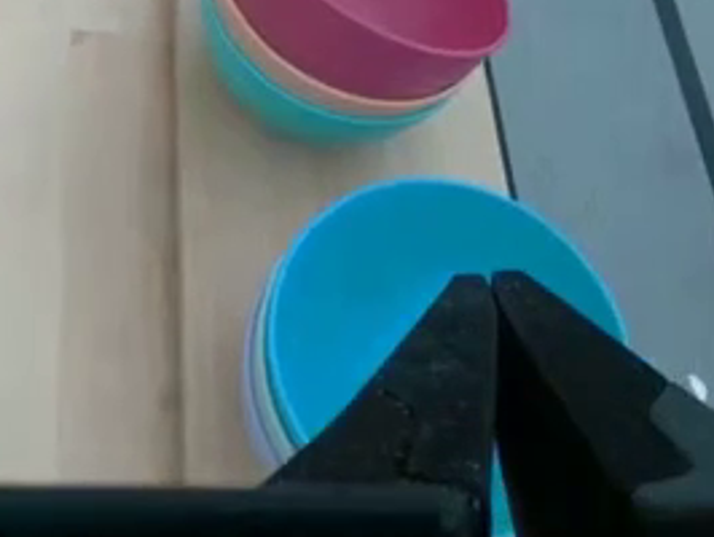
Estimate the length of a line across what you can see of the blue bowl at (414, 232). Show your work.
Actual span: about 13.2 cm
Edges: (267, 337), (563, 241)
Span in pixels = sqrt((563 - 267)^2 + (337 - 241)^2) = 311 px
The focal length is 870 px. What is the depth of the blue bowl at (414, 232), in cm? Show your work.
Depth = focal length * actual span / span in pixels = 870 * 13.2 / 311 = 36.9 cm
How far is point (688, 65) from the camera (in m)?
2.01
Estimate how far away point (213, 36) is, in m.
0.41
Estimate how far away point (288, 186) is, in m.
0.47
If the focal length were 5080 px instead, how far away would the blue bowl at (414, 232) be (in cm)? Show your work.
Depth = focal length * actual span / span in pixels = 5080 * 13.2 / 311 = 215.6 cm
